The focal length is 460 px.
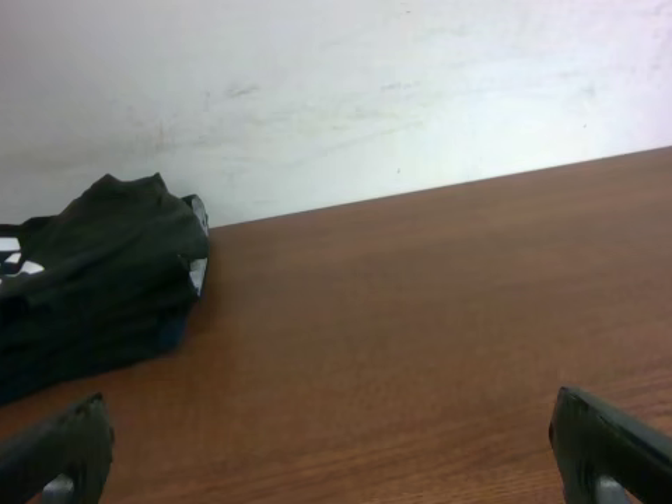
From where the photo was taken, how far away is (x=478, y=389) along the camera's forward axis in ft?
1.042

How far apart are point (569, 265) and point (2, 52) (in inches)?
25.49

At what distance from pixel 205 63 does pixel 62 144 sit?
206 millimetres

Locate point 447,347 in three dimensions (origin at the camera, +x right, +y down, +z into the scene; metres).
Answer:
(0.088, 0.076, 0.360)

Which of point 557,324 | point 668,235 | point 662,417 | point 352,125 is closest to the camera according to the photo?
point 662,417

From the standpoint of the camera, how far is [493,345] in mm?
356

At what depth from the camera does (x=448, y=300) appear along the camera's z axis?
0.413 metres

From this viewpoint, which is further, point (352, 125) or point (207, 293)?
point (352, 125)

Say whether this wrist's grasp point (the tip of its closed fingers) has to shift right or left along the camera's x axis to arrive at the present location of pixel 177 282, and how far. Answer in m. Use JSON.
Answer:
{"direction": "left", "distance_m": 0.137}

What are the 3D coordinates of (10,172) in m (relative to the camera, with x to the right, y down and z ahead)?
(-0.410, -0.100, 0.566)

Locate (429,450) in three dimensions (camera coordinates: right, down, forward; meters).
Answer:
(0.058, 0.123, 0.282)

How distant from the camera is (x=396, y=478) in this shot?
26.7 cm

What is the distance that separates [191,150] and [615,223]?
506 mm

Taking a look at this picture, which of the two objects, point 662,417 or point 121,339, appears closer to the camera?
point 662,417

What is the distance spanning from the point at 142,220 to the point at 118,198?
8.6 centimetres

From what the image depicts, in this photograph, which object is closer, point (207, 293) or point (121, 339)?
point (121, 339)

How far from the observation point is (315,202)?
2.078 feet

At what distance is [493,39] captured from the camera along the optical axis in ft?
1.845

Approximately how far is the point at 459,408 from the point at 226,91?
446 millimetres

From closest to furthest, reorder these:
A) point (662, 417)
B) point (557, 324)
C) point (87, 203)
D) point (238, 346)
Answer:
point (662, 417) → point (557, 324) → point (238, 346) → point (87, 203)

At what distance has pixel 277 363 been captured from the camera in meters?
0.372

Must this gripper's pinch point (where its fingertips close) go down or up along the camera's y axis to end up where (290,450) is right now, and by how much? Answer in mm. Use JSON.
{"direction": "down", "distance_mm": 95}

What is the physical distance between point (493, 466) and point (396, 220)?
1.133 feet

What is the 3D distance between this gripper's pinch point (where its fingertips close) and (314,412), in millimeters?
239

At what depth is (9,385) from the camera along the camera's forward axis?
0.369 m

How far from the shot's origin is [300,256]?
0.524m

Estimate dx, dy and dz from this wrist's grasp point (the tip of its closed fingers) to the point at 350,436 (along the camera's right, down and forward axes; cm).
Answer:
(1.1, 8.7, 20.3)
